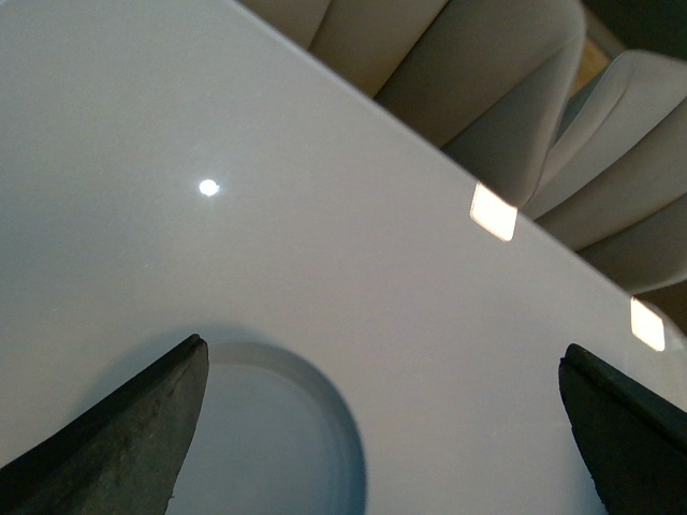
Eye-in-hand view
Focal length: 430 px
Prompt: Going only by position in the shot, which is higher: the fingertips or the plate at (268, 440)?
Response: The fingertips.

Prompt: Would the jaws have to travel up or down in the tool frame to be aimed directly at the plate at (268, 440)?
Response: Down.

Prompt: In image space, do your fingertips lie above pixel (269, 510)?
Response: Yes.

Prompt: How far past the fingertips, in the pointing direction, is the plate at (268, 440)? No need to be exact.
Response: 13 centimetres.

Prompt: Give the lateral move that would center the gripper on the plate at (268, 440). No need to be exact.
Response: Left by 6 centimetres.

